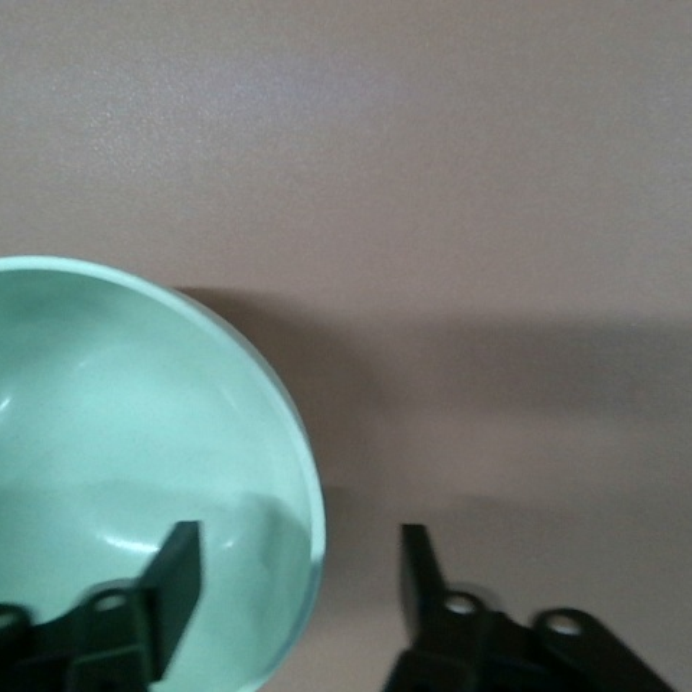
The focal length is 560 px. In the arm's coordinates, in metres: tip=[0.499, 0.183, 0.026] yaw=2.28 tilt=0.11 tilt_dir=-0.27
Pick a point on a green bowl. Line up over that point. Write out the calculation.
Green bowl: pixel (69, 410)
Going straight down, the gripper lands at: (304, 551)
Error right in the picture: about -0.083 m
Error up in the picture: about 0.035 m
Picture right, in the arm's axes = (cos(yaw), sin(yaw)) = (cos(2.28), sin(2.28)) = (-0.651, 0.759)
Picture up, in the arm's axes = (-sin(yaw), cos(yaw)) = (-0.759, -0.651)
Move = error right * picture right + error up * picture up = -0.083 * (-0.651, 0.759) + 0.035 * (-0.759, -0.651) = (0.027, -0.086) m
Target = tip + move = (0.499, 0.183) + (0.027, -0.086) = (0.526, 0.097) m
Length of the move = sqrt(0.027^2 + (-0.086)^2) = 0.090 m
Lined up already (within 0.02 m)? 0.090 >= 0.02, so no
